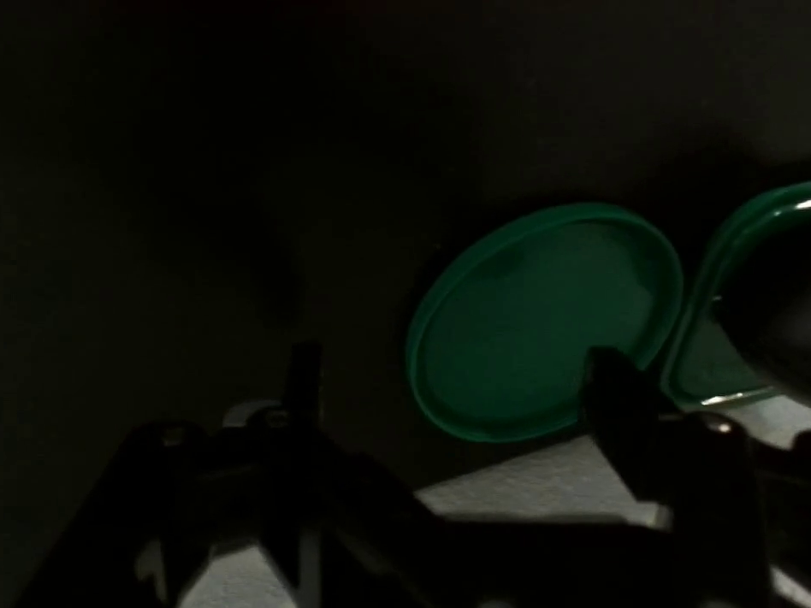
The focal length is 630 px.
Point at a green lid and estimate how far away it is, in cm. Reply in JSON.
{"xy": [561, 287], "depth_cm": 17.9}
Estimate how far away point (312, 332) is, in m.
0.17
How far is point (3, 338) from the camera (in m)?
0.15
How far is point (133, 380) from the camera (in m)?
0.17
